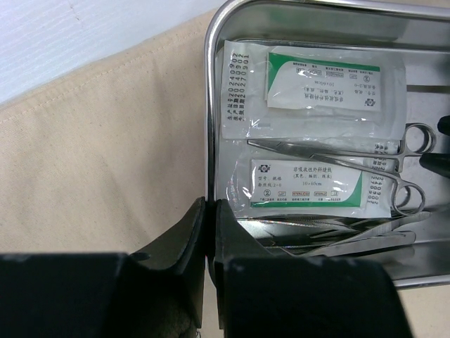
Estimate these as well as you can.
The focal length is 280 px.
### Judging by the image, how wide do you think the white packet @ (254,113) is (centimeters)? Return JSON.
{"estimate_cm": 5.5}

